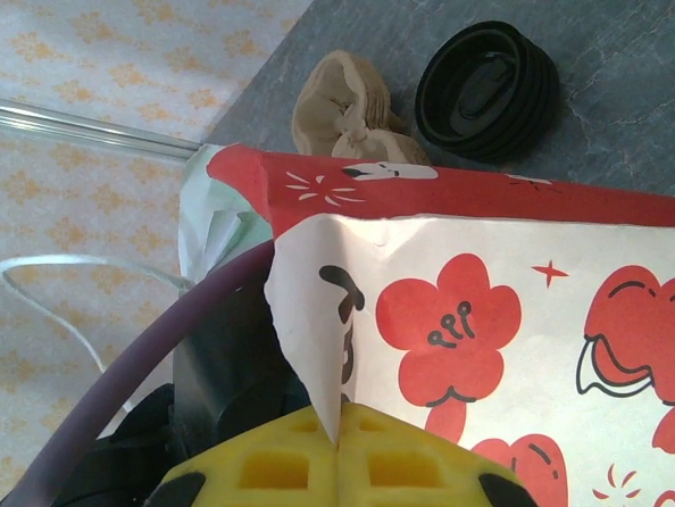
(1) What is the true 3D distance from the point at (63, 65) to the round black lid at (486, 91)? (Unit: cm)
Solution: 64.2
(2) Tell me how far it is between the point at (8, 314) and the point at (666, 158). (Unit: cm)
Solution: 78.3
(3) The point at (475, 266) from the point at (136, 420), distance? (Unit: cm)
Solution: 14.2
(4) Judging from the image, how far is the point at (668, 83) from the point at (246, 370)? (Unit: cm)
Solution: 30.8
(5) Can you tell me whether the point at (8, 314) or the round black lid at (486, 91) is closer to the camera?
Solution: round black lid at (486, 91)
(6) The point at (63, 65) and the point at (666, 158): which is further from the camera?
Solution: point at (63, 65)
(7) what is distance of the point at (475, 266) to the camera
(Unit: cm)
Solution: 11.4
